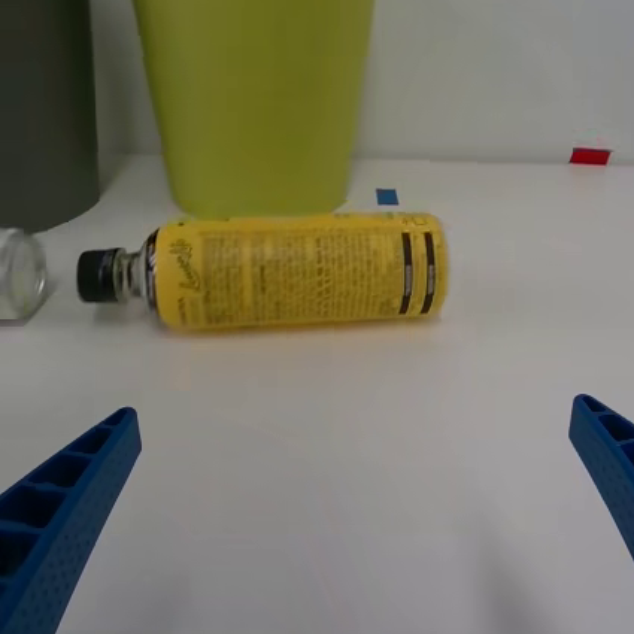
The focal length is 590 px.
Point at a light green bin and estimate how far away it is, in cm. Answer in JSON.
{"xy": [251, 51], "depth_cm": 39.5}
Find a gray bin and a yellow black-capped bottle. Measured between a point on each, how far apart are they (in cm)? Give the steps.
Gray bin: at (44, 54), depth ≈ 39.0 cm
Yellow black-capped bottle: at (284, 272), depth ≈ 31.6 cm
Gap in the image plane ≈ 22.4 cm
Depth gap = 39.0 - 31.6 = 7.4 cm
Total distance = sqrt(gap in the image plane^2 + depth gap^2) = sqrt(22.4^2 + 7.4^2) = 23.6 cm
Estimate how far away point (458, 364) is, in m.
0.329
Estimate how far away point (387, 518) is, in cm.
24.0
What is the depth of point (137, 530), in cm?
22.8
